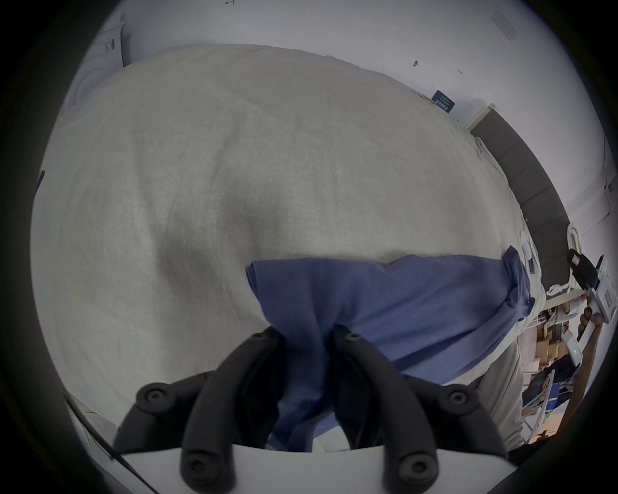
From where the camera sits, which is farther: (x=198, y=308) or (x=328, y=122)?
(x=328, y=122)

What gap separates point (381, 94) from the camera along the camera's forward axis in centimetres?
36.5

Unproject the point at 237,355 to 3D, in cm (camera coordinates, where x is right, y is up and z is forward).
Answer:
(-3.4, -5.1, 7.1)

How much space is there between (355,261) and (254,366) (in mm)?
102

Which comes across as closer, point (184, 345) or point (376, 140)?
point (184, 345)

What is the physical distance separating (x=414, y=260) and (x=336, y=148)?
0.498ft

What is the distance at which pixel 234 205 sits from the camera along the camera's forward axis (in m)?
0.135

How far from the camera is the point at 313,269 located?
12.7 centimetres

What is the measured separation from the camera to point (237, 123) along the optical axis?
17.0 centimetres

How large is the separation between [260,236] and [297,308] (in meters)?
0.059

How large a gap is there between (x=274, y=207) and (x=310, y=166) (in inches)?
2.48

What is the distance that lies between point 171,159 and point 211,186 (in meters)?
0.064

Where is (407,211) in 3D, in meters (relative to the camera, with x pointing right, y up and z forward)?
(0.114, 0.043, 0.191)

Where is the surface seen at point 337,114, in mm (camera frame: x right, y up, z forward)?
(43, 204, 229)

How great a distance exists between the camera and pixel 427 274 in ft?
0.501

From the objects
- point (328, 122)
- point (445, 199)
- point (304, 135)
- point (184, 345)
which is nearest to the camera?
point (184, 345)

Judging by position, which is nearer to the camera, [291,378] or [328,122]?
[291,378]

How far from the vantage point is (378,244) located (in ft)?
0.530

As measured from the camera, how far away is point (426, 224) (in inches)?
7.71

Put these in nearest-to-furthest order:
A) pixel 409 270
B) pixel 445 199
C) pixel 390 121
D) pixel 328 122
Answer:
1. pixel 409 270
2. pixel 328 122
3. pixel 445 199
4. pixel 390 121

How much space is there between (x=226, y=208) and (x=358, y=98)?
363 millimetres

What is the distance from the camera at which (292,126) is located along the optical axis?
0.190 metres

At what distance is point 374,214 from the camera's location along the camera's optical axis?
173 mm
